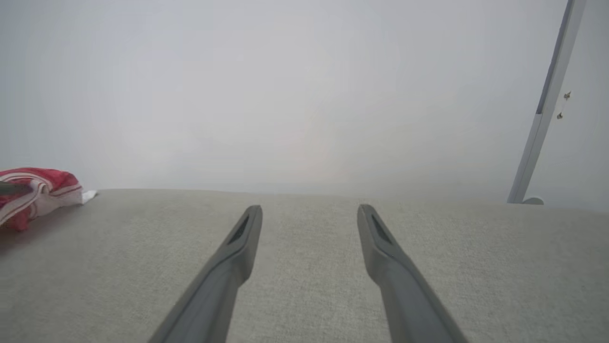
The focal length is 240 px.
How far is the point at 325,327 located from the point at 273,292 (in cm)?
5.6

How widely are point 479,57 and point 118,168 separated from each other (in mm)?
803

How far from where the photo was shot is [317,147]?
0.497 metres

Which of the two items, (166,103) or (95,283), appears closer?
(95,283)

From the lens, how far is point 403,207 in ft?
1.014

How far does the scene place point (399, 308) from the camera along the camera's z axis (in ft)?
0.217

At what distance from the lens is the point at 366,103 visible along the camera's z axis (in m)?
0.453

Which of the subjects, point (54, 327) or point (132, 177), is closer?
point (54, 327)

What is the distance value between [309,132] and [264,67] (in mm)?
151

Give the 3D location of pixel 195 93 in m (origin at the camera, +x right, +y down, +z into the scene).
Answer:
(-0.219, -0.157, 0.474)

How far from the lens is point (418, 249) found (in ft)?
0.793

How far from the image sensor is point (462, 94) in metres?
0.419

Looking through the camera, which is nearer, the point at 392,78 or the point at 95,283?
the point at 95,283

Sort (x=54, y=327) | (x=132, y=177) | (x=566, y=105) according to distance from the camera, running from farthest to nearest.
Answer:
(x=132, y=177) → (x=566, y=105) → (x=54, y=327)

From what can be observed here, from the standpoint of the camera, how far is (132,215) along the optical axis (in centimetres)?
36.5

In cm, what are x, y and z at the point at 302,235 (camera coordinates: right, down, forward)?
(-0.1, 7.7, 28.0)

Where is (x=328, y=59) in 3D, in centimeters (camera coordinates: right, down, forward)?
(4.5, -20.3, 42.8)

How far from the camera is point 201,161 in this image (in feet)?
1.763

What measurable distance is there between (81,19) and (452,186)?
0.815 meters

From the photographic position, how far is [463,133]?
0.448m

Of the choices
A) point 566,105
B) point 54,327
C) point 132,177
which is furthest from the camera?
point 132,177

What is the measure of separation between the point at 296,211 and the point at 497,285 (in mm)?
223

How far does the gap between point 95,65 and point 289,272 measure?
1.875ft
